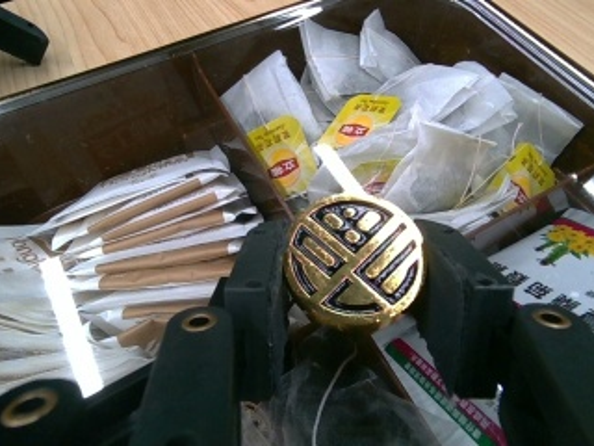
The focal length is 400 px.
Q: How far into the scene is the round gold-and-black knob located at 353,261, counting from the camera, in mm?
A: ~85 mm.
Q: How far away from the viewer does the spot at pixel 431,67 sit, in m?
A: ~0.167 m.
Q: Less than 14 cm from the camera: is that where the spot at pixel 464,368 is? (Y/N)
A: Y.
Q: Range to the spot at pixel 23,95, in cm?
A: ~15.2 cm.
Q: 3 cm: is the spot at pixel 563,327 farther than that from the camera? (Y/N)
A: Y.
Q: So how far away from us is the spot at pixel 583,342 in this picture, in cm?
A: ~5.9 cm.
